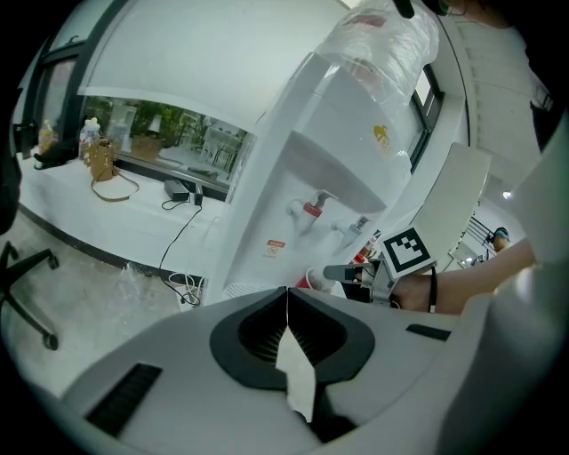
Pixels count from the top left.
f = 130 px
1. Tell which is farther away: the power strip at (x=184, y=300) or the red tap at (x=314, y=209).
The power strip.
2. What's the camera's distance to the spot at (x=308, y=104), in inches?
Approx. 4.3 inches.
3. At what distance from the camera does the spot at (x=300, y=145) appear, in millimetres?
Approx. 140 millimetres.
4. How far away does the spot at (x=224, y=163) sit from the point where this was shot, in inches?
Approx. 33.2 inches.
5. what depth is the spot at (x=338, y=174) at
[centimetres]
Approx. 17.9 centimetres.
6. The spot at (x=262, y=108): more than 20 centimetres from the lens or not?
Yep.
